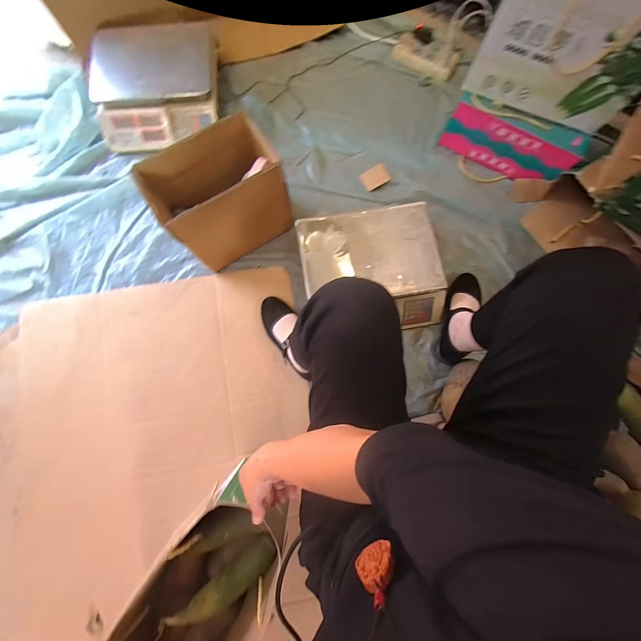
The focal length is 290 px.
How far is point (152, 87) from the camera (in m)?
0.79
